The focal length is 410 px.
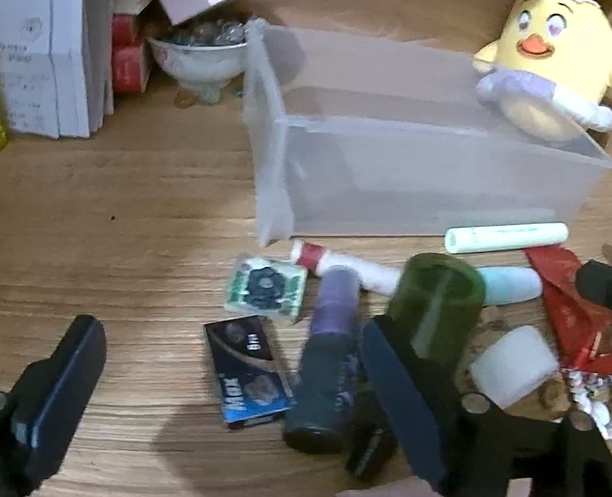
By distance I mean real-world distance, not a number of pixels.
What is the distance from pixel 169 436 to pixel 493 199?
21.9 centimetres

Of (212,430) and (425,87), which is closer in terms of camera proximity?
(212,430)

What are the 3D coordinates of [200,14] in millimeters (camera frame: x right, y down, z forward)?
(-83, -197, 291)

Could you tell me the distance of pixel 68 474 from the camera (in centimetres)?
11.7

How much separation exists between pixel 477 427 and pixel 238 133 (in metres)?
0.27

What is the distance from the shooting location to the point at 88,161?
246 millimetres

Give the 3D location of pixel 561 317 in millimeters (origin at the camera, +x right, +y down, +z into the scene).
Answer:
(160, 44, 211)

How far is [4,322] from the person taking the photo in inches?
5.98

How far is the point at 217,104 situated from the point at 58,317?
0.23 metres

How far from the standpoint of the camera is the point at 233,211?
23.6 cm

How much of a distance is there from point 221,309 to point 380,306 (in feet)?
0.27

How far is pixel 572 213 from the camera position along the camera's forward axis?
264 mm

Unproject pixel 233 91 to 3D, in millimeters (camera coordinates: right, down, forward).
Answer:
(-63, -142, 343)

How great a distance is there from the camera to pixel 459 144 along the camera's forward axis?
19.4 centimetres

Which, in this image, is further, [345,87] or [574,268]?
[345,87]

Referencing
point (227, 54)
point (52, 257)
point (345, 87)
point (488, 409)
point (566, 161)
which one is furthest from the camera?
point (345, 87)

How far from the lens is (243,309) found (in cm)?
18.5

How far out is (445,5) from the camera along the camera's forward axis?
15.48 inches

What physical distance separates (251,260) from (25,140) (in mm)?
214

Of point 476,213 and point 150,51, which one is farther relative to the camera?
point 150,51

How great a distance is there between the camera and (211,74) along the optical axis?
31.0 centimetres

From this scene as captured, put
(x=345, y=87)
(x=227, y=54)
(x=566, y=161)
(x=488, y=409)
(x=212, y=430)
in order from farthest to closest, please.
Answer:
(x=345, y=87) > (x=227, y=54) > (x=566, y=161) > (x=212, y=430) > (x=488, y=409)

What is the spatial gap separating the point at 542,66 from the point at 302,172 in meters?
0.32
